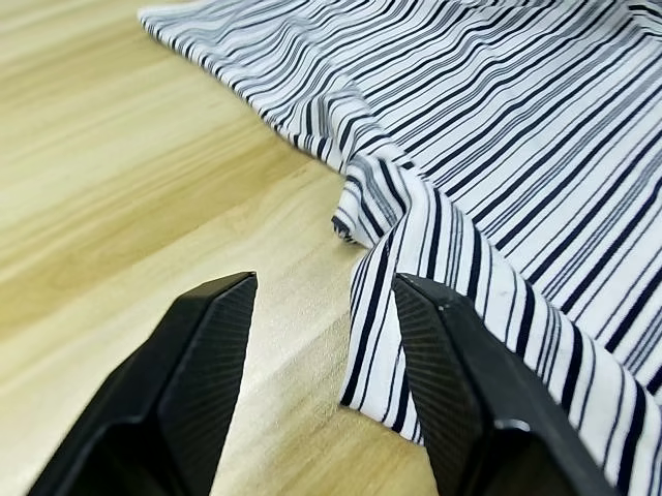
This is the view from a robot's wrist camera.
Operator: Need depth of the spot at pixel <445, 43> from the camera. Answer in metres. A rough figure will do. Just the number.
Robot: 0.24
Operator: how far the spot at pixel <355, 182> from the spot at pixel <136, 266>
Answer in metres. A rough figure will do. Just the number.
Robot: 0.11
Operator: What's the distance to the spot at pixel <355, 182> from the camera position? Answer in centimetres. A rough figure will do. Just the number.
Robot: 15
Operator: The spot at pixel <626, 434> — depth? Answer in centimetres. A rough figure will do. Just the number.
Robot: 11
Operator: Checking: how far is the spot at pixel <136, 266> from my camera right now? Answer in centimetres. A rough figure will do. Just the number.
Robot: 15
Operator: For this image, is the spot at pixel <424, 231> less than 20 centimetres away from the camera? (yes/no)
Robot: Yes.
